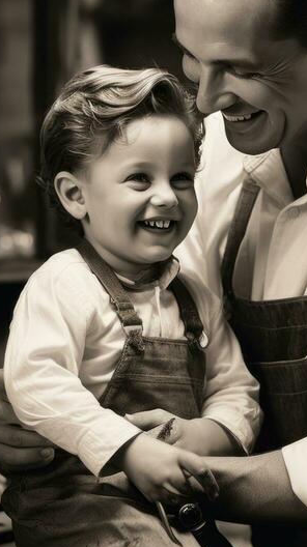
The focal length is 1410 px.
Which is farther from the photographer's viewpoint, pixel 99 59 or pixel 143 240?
pixel 99 59

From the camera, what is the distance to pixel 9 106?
3499mm

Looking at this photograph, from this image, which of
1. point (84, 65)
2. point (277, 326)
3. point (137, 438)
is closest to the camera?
point (137, 438)

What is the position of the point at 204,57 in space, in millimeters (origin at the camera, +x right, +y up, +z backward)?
(65, 275, -1783)

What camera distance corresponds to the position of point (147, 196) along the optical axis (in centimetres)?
179

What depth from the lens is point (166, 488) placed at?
164 cm

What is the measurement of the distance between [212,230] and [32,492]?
1.70ft

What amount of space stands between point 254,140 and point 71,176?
9.7 inches

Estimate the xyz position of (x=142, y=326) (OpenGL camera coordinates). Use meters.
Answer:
(-0.01, -0.07, -1.80)

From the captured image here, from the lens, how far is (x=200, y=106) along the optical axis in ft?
5.94

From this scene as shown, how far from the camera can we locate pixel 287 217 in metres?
2.00

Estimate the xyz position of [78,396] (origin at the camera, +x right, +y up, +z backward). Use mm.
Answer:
(-89, -145, -1670)

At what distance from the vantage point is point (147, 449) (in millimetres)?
1645

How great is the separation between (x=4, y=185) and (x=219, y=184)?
131 cm

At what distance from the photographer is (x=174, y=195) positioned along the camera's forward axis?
181 centimetres

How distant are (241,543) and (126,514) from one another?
715 millimetres

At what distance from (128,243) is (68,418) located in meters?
0.26

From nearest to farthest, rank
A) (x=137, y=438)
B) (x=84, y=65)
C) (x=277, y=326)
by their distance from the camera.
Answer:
(x=137, y=438)
(x=277, y=326)
(x=84, y=65)

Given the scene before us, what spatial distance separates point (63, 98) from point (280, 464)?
55 cm

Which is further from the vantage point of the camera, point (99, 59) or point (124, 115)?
point (99, 59)

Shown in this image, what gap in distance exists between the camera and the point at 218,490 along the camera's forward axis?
5.56 ft

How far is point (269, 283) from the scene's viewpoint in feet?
6.56

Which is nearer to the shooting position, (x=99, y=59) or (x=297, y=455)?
(x=297, y=455)
